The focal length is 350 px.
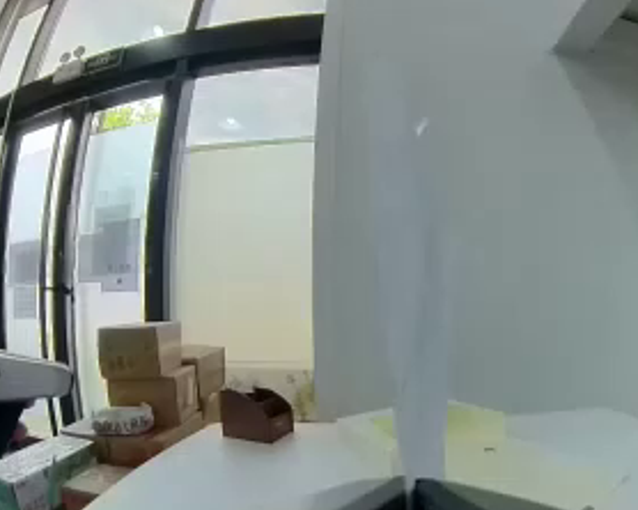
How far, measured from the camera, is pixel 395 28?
1.606 m

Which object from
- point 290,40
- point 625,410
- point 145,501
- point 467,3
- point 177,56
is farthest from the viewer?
point 177,56

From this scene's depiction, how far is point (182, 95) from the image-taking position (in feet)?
7.044

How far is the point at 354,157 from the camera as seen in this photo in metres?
1.541

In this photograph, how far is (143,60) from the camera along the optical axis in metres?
2.194

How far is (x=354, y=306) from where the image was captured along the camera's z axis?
1446 millimetres

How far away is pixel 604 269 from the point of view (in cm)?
123.4

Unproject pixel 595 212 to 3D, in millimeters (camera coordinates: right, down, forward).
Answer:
(1245, -247, 1281)

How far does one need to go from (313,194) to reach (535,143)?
1042mm

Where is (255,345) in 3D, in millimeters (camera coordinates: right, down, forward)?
(-353, 480, 1876)

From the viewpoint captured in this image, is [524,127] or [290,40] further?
[290,40]

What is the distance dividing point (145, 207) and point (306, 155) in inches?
39.69

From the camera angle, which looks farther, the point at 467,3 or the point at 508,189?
the point at 467,3

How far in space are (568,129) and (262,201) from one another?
1609mm

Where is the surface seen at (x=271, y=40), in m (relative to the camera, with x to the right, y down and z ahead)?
(-0.319, -1.251, 1.980)

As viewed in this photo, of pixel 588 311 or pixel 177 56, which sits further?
pixel 177 56

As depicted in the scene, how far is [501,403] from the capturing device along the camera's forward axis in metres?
1.251

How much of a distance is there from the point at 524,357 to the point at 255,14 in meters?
2.495

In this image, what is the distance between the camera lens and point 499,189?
1.388 metres

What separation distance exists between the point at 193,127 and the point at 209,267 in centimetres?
87.6

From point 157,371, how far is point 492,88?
1823mm

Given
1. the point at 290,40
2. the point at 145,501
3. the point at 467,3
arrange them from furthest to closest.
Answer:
the point at 290,40 → the point at 467,3 → the point at 145,501

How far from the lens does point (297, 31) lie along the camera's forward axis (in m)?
1.948
